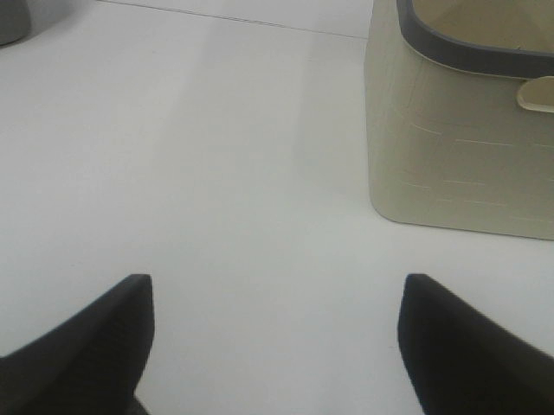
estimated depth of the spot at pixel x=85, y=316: 9 centimeters
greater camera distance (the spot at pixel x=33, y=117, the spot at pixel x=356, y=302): the spot at pixel x=33, y=117
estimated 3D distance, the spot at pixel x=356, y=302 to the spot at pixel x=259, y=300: 9 centimeters
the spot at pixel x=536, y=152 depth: 34 centimeters
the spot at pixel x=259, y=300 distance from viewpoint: 38 centimeters
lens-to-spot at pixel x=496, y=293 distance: 40 centimeters
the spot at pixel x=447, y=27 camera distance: 50 centimeters
